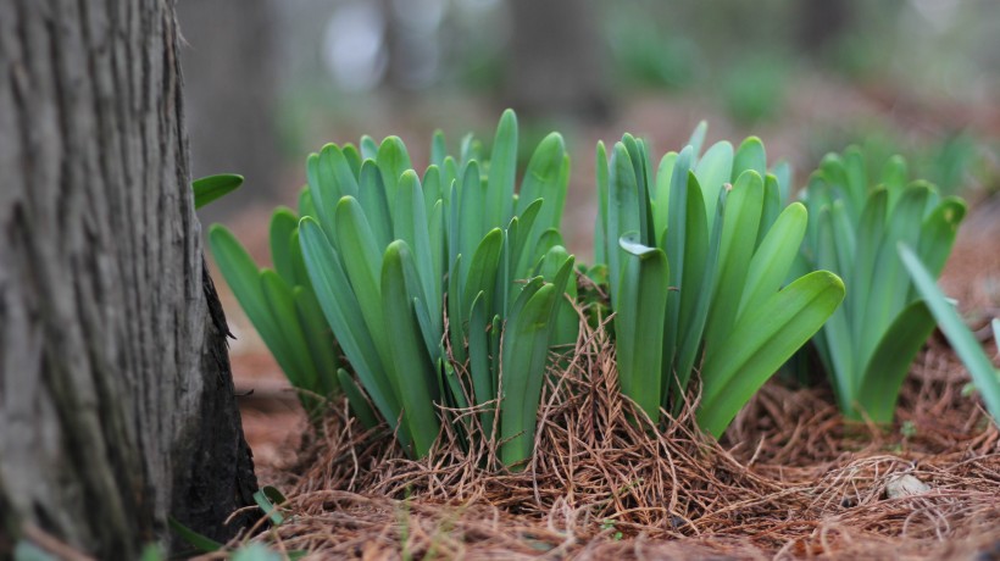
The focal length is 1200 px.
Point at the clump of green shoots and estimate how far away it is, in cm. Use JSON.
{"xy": [431, 272], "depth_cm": 76.8}
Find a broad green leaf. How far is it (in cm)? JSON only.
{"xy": [676, 256], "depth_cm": 77.6}
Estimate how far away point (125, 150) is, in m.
0.640
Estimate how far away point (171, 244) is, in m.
0.682
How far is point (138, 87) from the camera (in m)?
0.647
